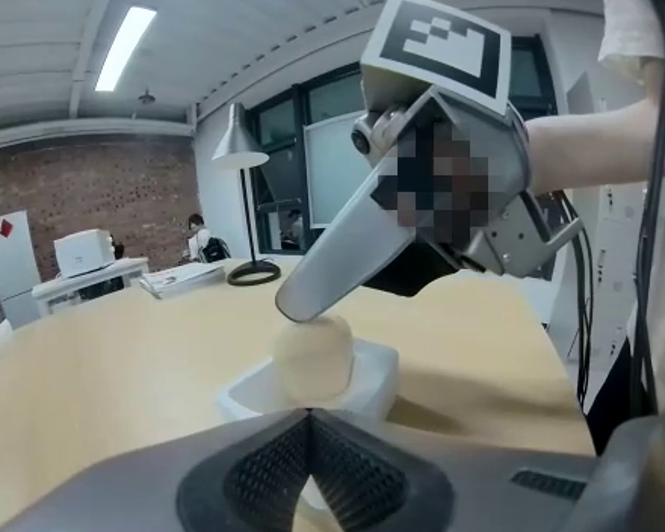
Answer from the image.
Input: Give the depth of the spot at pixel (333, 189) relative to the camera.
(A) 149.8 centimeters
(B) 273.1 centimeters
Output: (B) 273.1 centimeters
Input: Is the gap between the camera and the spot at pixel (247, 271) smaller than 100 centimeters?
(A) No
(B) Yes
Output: (B) Yes
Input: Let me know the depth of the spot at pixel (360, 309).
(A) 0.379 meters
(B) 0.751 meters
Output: (A) 0.379 meters
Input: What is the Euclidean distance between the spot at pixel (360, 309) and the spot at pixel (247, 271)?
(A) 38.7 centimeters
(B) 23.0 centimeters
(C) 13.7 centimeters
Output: (A) 38.7 centimeters
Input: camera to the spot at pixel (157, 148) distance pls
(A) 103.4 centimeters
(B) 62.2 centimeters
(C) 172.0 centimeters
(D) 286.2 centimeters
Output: (D) 286.2 centimeters
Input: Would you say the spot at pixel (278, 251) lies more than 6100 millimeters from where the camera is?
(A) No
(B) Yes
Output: (A) No
